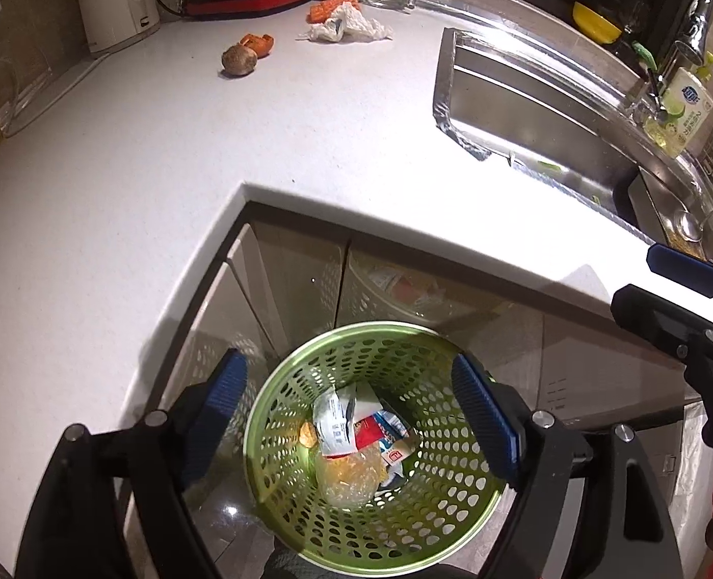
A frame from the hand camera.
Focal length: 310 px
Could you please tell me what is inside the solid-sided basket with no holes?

The basket actually has holes; it holds trash.

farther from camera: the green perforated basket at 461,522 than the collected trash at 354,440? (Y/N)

N

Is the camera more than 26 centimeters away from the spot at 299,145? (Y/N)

N

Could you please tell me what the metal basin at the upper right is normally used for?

Washing dishes and food

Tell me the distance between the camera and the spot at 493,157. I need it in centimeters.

21.7 centimeters

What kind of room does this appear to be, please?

A kitchen

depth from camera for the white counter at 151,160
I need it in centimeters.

18.1 centimeters

